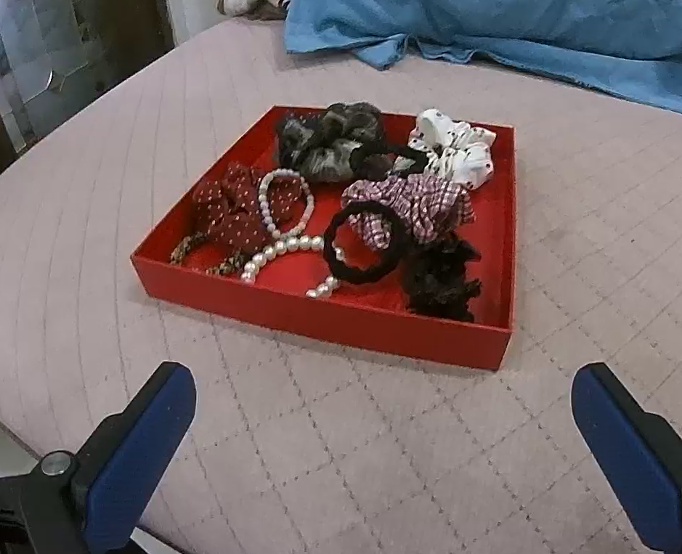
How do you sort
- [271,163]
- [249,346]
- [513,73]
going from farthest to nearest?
[513,73] > [271,163] > [249,346]

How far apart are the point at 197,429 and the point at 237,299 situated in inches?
3.15

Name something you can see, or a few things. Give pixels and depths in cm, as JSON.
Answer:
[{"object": "quilted pink bed", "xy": [643, 259], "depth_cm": 28.2}]

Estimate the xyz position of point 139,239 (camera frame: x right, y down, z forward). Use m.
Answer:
(-0.167, -0.028, 0.343)

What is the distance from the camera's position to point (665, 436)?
0.068m

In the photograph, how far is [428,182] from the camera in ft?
0.955

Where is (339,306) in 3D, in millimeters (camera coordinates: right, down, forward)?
(-1, 16, 235)

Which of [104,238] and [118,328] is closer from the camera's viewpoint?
[118,328]

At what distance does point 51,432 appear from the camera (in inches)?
9.11

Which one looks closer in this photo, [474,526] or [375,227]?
[474,526]

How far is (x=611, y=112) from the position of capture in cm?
45.0

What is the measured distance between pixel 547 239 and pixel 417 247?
110mm

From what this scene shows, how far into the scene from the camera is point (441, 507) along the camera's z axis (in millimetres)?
189

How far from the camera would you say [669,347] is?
0.738 ft

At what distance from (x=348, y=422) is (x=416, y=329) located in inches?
2.37

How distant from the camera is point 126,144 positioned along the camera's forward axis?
0.489 m

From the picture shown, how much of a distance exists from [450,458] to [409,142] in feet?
0.856

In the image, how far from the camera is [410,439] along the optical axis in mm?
213
